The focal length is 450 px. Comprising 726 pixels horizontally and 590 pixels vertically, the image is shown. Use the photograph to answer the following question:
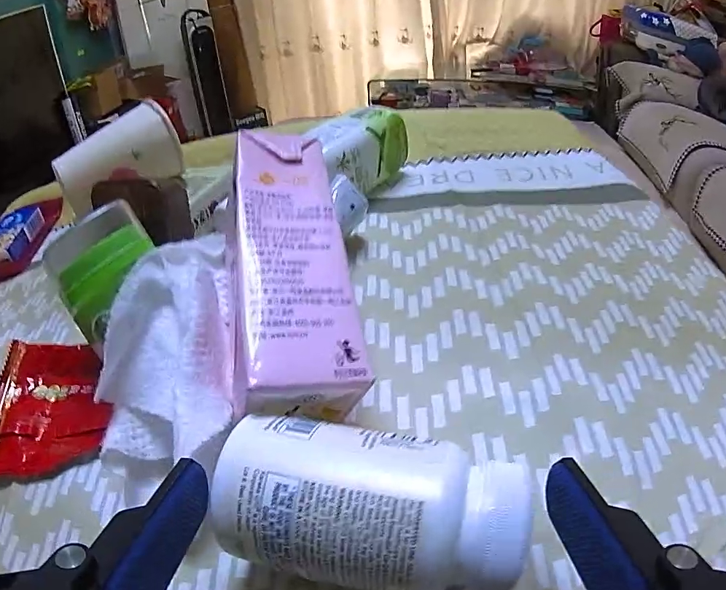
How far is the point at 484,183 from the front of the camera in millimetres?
322

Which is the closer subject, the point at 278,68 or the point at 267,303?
the point at 267,303

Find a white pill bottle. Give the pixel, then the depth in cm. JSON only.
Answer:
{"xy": [350, 509], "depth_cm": 10.1}

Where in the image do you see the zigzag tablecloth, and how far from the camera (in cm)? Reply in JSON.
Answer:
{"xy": [563, 319], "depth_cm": 20.5}

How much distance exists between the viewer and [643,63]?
1630mm

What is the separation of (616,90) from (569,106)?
0.36 m

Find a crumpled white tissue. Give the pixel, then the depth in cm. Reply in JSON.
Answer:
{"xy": [162, 333], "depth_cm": 15.9}

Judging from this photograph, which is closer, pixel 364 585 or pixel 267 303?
pixel 364 585

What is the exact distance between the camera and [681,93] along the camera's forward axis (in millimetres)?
1516

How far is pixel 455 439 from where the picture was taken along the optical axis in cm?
16.0

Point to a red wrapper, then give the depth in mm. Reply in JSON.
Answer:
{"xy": [40, 406], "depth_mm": 180}

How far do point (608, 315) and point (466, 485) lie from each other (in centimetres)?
14.6

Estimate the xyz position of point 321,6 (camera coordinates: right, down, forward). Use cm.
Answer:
(-26.9, -179.7, 236.5)

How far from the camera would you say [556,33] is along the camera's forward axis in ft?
7.41

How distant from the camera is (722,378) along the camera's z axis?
6.43 inches

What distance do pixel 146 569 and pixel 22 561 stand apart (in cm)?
13.1

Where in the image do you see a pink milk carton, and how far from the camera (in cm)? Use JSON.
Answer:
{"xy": [291, 274], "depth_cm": 15.0}

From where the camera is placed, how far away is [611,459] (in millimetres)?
143

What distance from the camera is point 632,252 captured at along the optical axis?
247 mm

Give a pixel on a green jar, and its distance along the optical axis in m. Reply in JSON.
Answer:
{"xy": [95, 274], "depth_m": 0.165}

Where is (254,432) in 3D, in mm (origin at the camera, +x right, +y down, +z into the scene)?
(-31, 38, 120)

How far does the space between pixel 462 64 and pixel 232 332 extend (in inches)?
113.78

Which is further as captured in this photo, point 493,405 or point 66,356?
point 66,356
